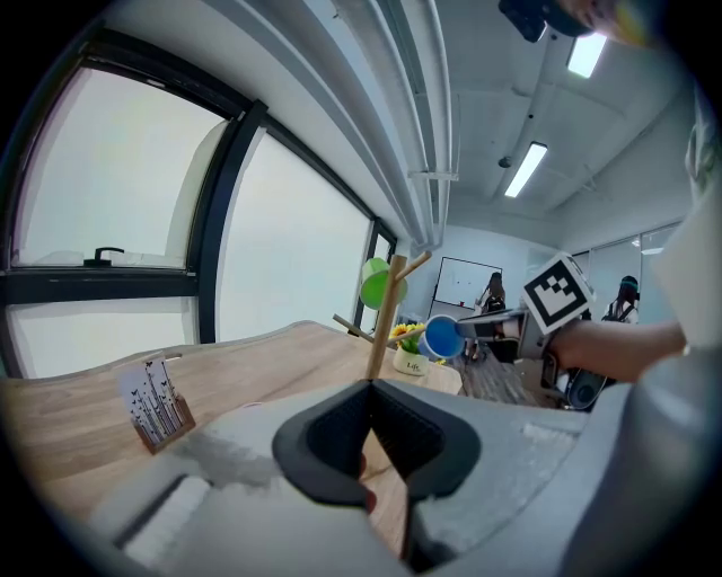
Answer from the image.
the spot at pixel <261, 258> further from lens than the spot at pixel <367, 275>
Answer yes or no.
yes
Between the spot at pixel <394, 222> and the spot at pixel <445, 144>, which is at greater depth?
That's the spot at pixel <394, 222>.
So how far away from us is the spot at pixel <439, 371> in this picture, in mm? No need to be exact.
Somewhere near 611 mm.
